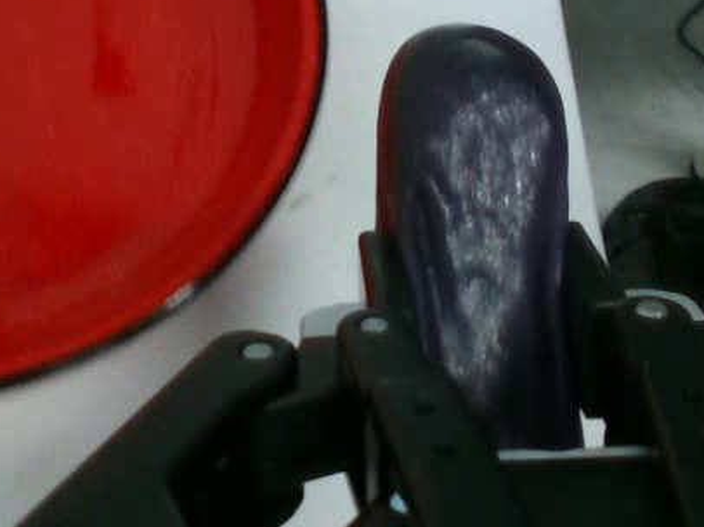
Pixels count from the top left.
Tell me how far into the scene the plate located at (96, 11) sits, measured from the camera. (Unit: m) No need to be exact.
0.38 m from the camera.
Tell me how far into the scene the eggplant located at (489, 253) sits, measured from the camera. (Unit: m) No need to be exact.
0.18 m from the camera.
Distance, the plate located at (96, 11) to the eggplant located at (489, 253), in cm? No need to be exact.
Approximately 24 cm.
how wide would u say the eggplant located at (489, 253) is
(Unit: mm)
My estimate is 31 mm.
